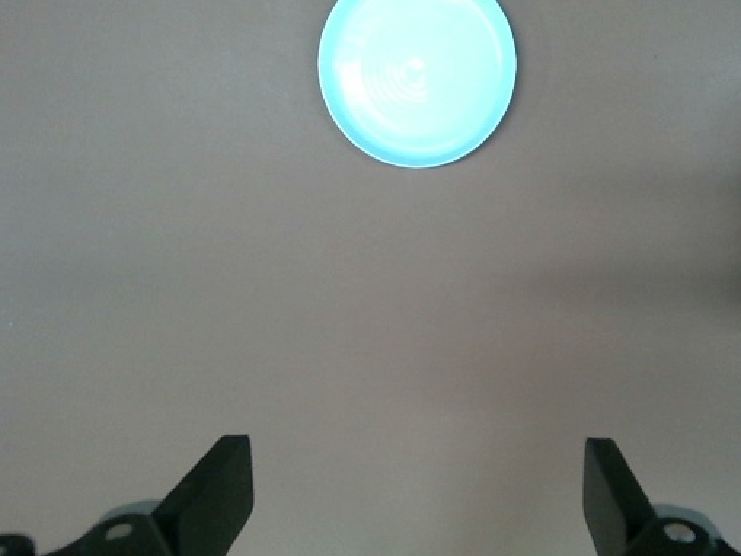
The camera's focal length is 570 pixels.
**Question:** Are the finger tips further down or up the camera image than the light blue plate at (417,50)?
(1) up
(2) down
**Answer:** 2

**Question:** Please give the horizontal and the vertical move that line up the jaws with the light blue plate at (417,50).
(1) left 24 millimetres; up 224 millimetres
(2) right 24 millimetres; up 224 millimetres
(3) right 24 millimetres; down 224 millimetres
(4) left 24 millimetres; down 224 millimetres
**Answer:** 1

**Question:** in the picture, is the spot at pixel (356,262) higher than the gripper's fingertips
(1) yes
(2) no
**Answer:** 1

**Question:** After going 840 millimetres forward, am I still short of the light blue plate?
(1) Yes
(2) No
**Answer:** 2

